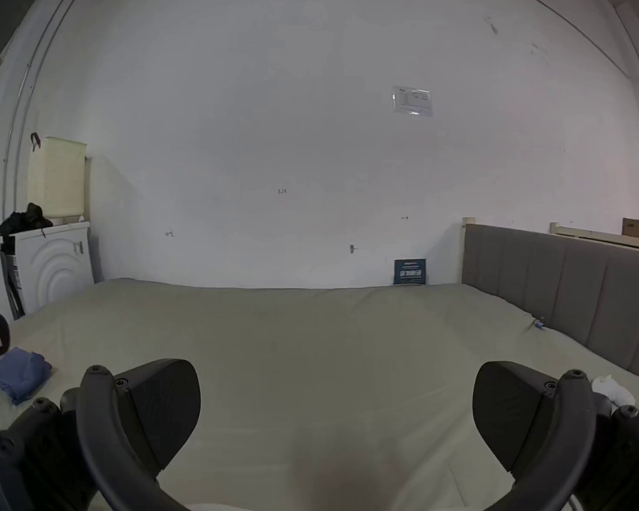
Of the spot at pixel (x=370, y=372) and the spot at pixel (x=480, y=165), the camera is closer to the spot at pixel (x=370, y=372).
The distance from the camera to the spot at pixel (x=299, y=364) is 56.0 centimeters.
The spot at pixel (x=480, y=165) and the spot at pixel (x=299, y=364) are 134.2 centimeters apart.
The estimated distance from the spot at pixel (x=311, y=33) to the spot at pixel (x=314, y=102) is 45.6 centimeters.
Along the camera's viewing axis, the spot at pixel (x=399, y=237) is 119.0 centimeters out.
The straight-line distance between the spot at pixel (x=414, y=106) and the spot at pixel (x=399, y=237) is 70.4 centimeters.
